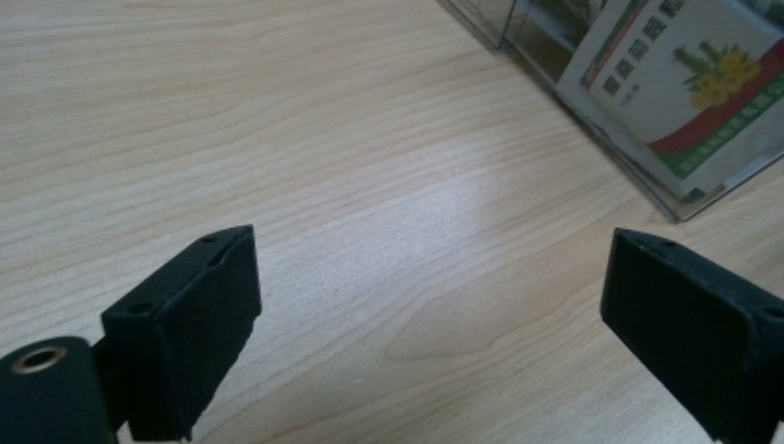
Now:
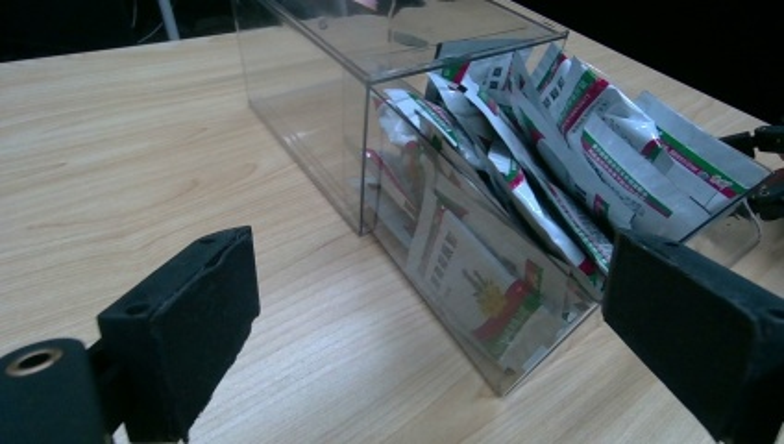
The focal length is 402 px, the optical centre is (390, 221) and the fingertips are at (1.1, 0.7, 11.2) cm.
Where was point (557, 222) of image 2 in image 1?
out of view
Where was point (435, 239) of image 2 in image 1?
[634, 18]
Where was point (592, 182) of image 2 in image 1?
out of view
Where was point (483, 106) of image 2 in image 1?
out of view
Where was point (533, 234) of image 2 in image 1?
out of view
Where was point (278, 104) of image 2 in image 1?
out of view
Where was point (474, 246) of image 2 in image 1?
[716, 2]
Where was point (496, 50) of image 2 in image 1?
out of view
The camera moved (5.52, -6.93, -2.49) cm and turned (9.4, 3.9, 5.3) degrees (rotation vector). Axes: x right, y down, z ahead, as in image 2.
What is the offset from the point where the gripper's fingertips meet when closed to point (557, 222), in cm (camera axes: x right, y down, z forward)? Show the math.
Same point in image 1: out of view, so can't triangulate
Depth ≈ 17.1 cm
Right of the camera = (x - centre x) × depth / focal length = (557 - 390) × 17.1 / 402 = 7.1 cm
Down from the camera = (y - centre y) × depth / focal length = (222 - 221) × 17.1 / 402 = 0.0 cm
From the fingertips = (right, down, depth) - fingertips = (7.1, 0.0, 17.1) - (1.1, 0.7, 11.2) = (6.0, -0.7, 5.9) cm
Between the fingers? no
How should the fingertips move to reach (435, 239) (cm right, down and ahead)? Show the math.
Same point in image 1: (634, 18)
Lens distortion: small
With the camera's turn undone = (634, 18) rotated by (-9.4, -3.9, -5.3) degrees = (569, 83)
Disparity in y = 83 - 239 = -156 px
Pixels from centre = 83 - 221 = -138 px
Depth = (focal length × move down - pixels from centre × move ahead) / disparity = (402 × (-6.93) - (-138) × (-2.49)) / (-156) = (-2785.86 - 343.62) / (-156) = -3129.48 / (-156) = 20.1 cm
Right of the camera = (x - centre x) × depth / focal length = (435 - 390) × 20.1 / 402 = 2.3 cm
Down from the camera = (y - centre y) × depth / focal length = (239 - 221) × 20.1 / 402 = 0.9 cm
From the fingertips = (right, down, depth) - fingertips = (2.3, 0.9, 20.1) - (1.1, 0.7, 11.2) = (1.2, 0.2, 8.9) cm
Between the fingers? no
